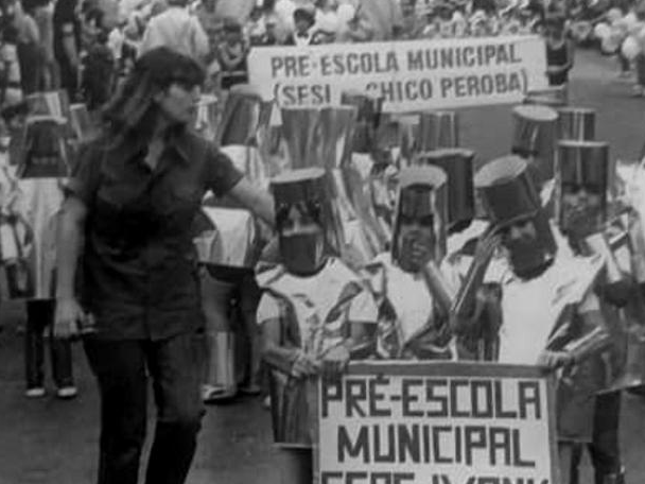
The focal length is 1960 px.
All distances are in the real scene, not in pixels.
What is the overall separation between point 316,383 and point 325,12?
292 inches

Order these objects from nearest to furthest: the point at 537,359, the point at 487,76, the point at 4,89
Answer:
1. the point at 537,359
2. the point at 487,76
3. the point at 4,89

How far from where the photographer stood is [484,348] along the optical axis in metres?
4.51

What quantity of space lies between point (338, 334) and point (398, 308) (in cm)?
15

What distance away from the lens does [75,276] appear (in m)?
4.70

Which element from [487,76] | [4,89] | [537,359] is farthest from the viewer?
[4,89]

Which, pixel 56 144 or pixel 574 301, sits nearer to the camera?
pixel 574 301

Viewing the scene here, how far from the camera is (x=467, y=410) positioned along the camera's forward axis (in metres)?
4.41

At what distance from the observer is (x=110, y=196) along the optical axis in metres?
4.63

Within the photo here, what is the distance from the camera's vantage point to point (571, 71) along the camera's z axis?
550 inches

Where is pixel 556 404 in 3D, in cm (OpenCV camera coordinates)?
(53, 37, 445)

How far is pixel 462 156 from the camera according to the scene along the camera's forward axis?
568 cm

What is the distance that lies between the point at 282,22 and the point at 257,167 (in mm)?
4148

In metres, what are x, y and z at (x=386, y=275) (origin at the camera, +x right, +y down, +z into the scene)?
(0.15, 0.08, 4.54)

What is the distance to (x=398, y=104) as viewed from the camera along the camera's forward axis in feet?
22.6

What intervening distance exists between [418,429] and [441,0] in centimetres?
916

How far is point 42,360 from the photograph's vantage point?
7.45 meters

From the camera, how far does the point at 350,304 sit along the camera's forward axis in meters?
4.51

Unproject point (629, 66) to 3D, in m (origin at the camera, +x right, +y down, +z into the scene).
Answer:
(2.29, -1.31, 14.59)

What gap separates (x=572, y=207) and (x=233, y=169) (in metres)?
0.83

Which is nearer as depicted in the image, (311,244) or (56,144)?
(311,244)

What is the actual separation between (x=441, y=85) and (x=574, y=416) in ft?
8.19

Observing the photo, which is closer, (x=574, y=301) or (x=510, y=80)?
(x=574, y=301)
